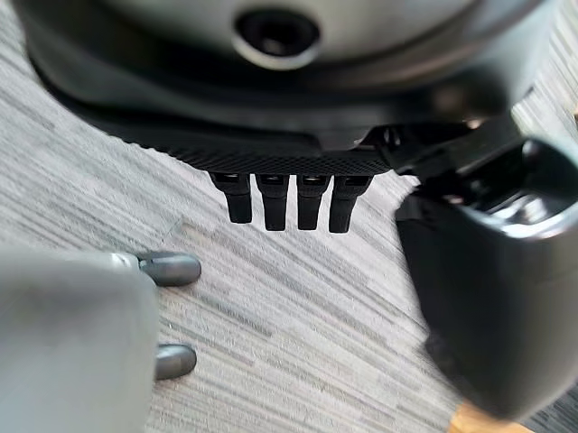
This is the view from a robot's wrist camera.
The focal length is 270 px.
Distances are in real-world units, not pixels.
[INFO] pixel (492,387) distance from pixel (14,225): 69.8 centimeters
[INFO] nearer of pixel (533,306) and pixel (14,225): pixel (533,306)
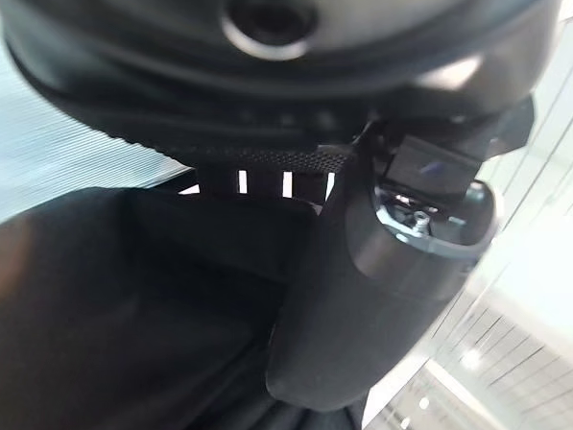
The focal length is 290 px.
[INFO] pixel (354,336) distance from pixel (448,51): 5.8 centimeters
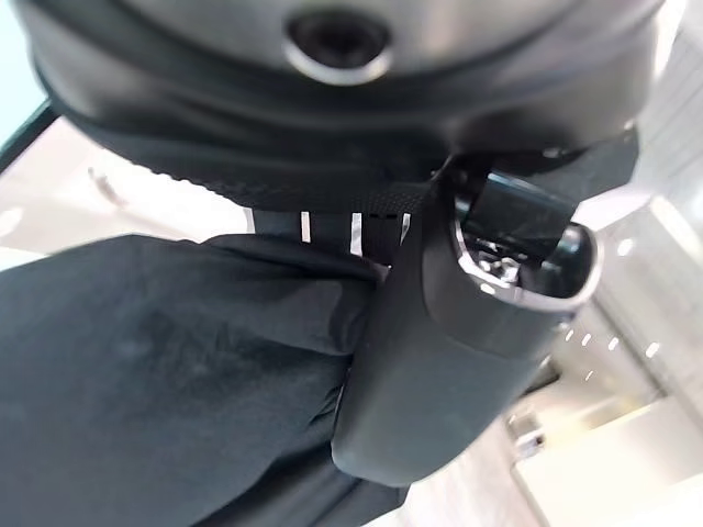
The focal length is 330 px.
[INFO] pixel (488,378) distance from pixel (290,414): 6.2 centimeters
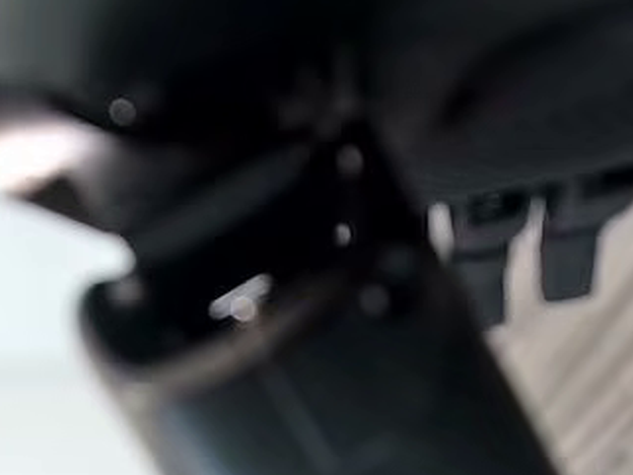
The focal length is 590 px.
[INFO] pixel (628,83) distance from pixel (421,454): 4.3 centimeters
